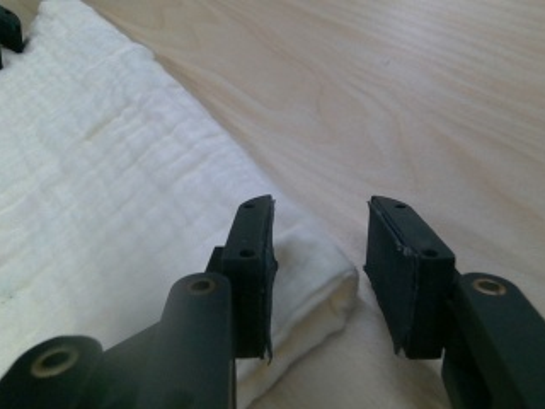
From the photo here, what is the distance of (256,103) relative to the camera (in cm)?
16.6

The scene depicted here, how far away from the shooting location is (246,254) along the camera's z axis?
0.073 m

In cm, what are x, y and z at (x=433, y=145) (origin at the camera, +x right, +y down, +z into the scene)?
(5.8, -2.1, 13.0)

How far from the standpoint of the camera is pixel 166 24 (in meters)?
0.225

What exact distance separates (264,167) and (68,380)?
10.4 cm

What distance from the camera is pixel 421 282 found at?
68 millimetres

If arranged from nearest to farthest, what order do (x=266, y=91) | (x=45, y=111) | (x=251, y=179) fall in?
(x=251, y=179), (x=266, y=91), (x=45, y=111)

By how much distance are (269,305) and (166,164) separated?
0.078 meters

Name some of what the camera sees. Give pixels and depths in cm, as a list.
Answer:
- cloth (72, 171): 15.8 cm

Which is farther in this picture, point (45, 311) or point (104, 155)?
point (104, 155)

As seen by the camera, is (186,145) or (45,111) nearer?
(186,145)

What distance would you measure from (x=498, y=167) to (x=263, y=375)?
9.8 centimetres

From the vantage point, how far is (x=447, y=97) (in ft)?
0.458

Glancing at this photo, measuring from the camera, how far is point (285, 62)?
176 millimetres

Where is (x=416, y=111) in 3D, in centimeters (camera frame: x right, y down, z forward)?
(5.6, -3.6, 14.0)

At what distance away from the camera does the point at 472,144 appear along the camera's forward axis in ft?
0.413

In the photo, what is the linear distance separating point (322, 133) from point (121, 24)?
17.2 centimetres

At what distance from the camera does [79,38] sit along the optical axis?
221mm
